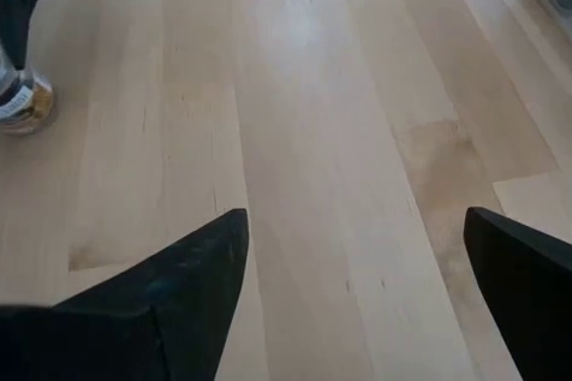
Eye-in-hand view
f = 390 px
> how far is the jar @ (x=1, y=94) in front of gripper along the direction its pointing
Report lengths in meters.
0.105 meters.
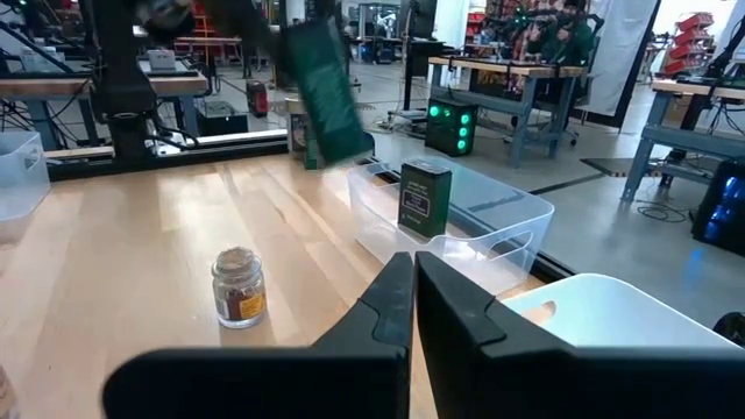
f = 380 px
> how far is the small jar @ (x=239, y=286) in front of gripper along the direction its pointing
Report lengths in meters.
0.162 meters.
